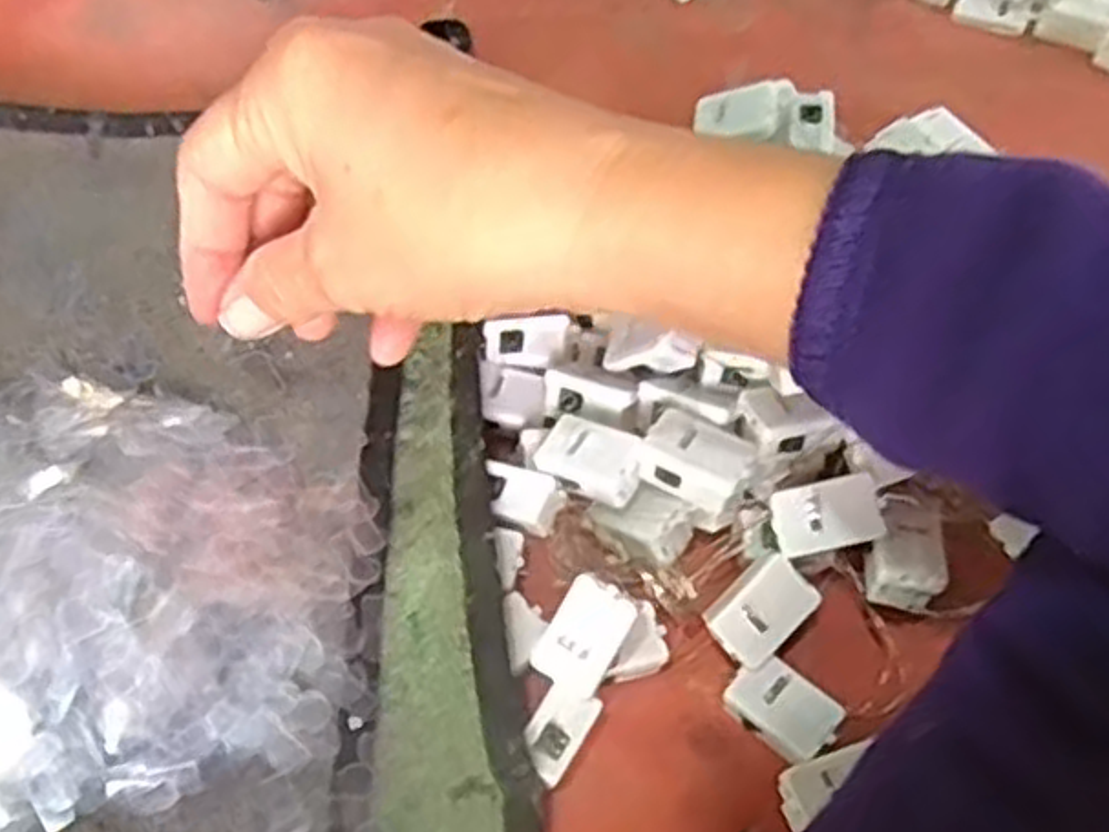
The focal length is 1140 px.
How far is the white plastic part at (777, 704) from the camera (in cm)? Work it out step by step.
Opposite edges: (740, 669), (830, 746)
Physical size ≈ 3.0 cm
Size in pixels = √((830 - 740)² + (746 - 669)²) = 118 px
Depth = focal length × physical size / size in pixels = 1140 × 3.0 / 118 = 29.0 cm
